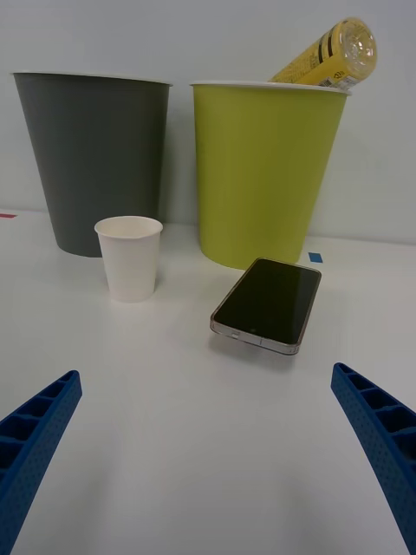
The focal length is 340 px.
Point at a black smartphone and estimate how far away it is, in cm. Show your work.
Location: (273, 305)
Edges: (231, 290), (308, 314)
Size in the image = sqrt((308 - 231)^2 + (314 - 290)^2) = 81 px
Actual size: about 7.8 cm
Depth = focal length * actual size / size in the image = 340 * 7.8 / 81 = 32.7 cm
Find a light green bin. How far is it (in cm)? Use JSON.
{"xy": [260, 168], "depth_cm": 40.6}
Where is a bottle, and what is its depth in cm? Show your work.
Location: (348, 53)
Edges: (312, 45), (348, 88)
Size in the image = sqrt((348 - 312)^2 + (88 - 45)^2) = 56 px
Actual size: about 6.2 cm
Depth = focal length * actual size / size in the image = 340 * 6.2 / 56 = 37.6 cm
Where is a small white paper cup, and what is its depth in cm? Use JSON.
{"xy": [130, 253], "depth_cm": 35.0}
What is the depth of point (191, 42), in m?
0.489
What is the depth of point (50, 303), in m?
0.377
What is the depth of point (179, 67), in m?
0.507
